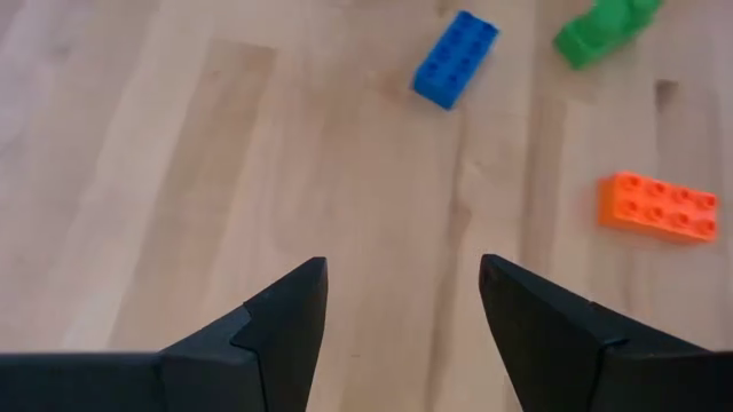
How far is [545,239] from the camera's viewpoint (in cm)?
23.8

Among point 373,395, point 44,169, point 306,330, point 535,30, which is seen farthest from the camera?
point 535,30

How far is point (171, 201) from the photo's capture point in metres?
0.234

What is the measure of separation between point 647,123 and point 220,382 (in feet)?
1.046

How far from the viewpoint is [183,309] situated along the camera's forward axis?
8.61 inches

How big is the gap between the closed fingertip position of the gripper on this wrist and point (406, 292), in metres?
0.122

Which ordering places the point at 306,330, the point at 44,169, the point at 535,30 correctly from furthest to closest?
1. the point at 535,30
2. the point at 44,169
3. the point at 306,330

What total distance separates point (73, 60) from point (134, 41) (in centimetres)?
4.2

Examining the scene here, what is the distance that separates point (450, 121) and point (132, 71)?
8.82 inches

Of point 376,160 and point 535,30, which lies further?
point 535,30

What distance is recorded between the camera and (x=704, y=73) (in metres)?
0.275

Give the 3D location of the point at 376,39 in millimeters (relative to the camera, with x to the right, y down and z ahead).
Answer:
(5, -125, 270)

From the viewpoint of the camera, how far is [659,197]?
22.7 centimetres

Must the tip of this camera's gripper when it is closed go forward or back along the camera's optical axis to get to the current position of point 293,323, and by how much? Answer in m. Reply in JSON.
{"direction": "back", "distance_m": 0.037}

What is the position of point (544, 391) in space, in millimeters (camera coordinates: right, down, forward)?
(35, 36, 73)

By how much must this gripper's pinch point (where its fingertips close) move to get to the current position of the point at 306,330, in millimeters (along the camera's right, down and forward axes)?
(-24, 7, -28)

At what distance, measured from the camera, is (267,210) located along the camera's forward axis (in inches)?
9.28

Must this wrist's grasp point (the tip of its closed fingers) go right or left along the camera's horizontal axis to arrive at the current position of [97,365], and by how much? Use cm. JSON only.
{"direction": "left", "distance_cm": 3.6}

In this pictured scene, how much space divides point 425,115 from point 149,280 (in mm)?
206

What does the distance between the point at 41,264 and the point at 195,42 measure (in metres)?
0.175

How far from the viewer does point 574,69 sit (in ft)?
0.888

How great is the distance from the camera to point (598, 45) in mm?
252

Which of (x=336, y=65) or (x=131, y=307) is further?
(x=336, y=65)

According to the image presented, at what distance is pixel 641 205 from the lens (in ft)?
0.741

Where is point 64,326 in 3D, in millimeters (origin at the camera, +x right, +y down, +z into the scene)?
(-178, 68, 214)

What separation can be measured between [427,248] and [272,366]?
17.9 centimetres

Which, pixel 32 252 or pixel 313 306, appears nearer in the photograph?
pixel 313 306
